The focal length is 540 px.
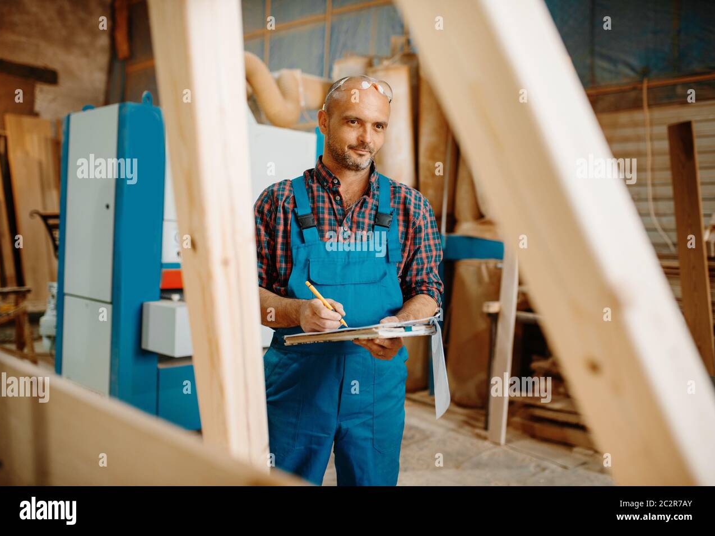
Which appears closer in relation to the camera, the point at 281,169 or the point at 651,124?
the point at 281,169

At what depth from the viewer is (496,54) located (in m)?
0.43

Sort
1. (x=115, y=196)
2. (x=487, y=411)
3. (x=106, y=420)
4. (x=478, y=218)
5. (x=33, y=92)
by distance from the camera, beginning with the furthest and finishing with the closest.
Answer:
(x=33, y=92) > (x=478, y=218) > (x=487, y=411) > (x=115, y=196) > (x=106, y=420)

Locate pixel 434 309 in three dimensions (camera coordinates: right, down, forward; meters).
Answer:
(0.26, 0.14, 1.85)

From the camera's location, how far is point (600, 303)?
415 millimetres

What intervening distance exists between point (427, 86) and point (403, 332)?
376cm

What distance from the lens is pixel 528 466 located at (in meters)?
3.35

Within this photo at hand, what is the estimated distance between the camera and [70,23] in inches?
340

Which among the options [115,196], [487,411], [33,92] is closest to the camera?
[115,196]

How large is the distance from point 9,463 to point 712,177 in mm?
4726

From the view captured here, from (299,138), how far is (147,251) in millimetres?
1155

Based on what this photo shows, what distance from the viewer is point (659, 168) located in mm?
4359

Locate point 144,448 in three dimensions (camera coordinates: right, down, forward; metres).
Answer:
(-0.27, 0.22, 0.67)

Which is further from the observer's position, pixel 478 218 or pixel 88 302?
pixel 478 218

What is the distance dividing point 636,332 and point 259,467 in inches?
21.7

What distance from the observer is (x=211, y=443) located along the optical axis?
79 centimetres

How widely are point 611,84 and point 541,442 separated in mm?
2987

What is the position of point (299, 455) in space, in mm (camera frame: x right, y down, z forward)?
(-187, 604, 1745)

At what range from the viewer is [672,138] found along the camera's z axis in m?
3.14

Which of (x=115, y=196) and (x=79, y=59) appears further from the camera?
(x=79, y=59)

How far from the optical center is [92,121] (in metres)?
3.05

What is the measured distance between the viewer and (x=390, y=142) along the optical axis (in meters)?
4.68

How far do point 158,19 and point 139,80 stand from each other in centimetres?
916
